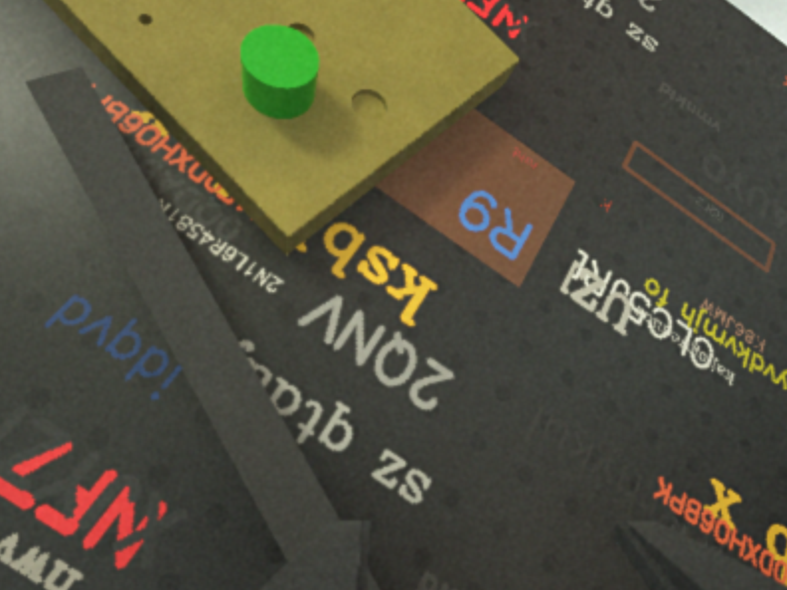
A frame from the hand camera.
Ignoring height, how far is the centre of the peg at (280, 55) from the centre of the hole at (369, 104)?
around 1.4 inches
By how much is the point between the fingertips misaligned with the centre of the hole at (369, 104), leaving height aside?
around 5.9 inches
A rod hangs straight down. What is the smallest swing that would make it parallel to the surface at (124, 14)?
around 90 deg
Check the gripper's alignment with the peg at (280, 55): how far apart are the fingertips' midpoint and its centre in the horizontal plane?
around 6.2 inches
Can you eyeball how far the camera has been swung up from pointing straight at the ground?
around 22 deg
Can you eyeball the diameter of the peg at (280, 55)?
around 1.1 inches
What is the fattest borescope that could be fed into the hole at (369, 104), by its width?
around 0.6 inches
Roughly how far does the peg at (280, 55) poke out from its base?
around 0.7 inches
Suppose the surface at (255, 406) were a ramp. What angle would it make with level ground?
around 0 deg
